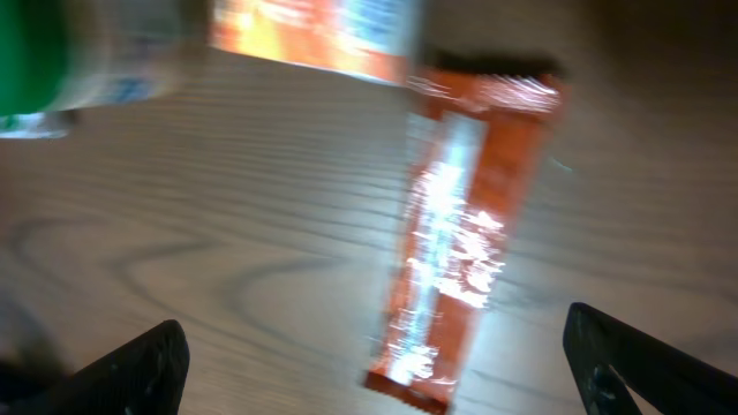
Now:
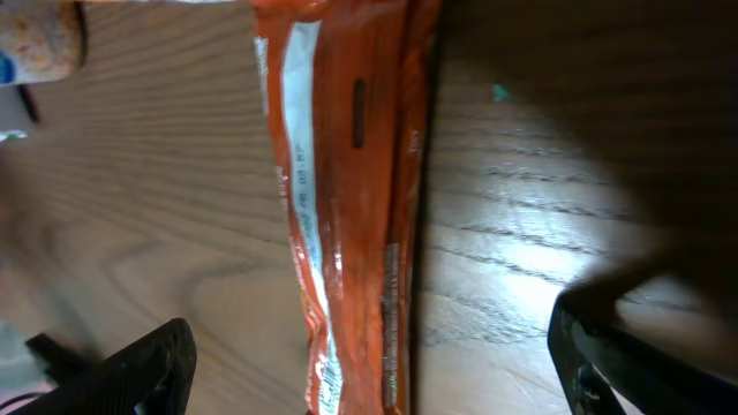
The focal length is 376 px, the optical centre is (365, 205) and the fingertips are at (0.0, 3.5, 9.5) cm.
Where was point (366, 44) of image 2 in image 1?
[521, 141]
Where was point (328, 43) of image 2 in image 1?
[493, 136]
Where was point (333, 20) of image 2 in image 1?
[498, 122]
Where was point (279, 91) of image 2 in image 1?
[440, 154]
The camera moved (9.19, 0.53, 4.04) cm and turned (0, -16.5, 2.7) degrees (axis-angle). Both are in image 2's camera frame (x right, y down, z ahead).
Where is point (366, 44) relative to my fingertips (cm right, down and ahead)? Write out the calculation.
Match in image 1: (521, 141)
Lens distortion: small
Corrected for the turn = (521, 141) rotated by (0, 16.5, -2.7) degrees = (666, 117)
Shift in x = 666 − 366 = 300 px
Pixels from centre = 666 − 365 = 301 px
Depth = (focal length × move right − pixels from centre × move ahead) / shift = (376 × 9.19 − 301 × 4.04) / 300 = (3455.44 − 1216.04) / 300 = 2239.4 / 300 = 7.5 cm
Right of the camera = (x − centre x) × depth / focal length = (366 − 365) × 7.5 / 376 = 0.0 cm
Down from the camera = (y − centre y) × depth / focal length = (44 − 205) × 7.5 / 376 = -3.2 cm
Offset = (right, down, depth) − fingertips = (0.0, -3.2, 7.5) − (0.0, 3.5, 9.5) = (0.0, -6.7, -2.0) cm
Would the fingertips close on that exact spot? no
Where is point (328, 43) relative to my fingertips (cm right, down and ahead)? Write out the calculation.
Match in image 1: (493, 136)
Lens distortion: small
Corrected for the turn = (493, 136) rotated by (0, 16.5, -2.7) degrees = (627, 115)
Shift in x = 627 − 328 = 299 px
Pixels from centre = 627 − 365 = 262 px
Depth = (focal length × move right − pixels from centre × move ahead) / shift = (376 × 9.19 − 262 × 4.04) / 299 = (3455.44 − 1058.48) / 299 = 2396.96 / 299 = 8.0 cm
Right of the camera = (x − centre x) × depth / focal length = (328 − 365) × 8.0 / 376 = -0.8 cm
Down from the camera = (y − centre y) × depth / focal length = (43 − 205) × 8.0 / 376 = -3.4 cm
Offset = (right, down, depth) − fingertips = (-0.8, -3.4, 8.0) − (0.0, 3.5, 9.5) = (-0.8, -6.9, -1.5) cm
Would the fingertips close on that exact spot? no
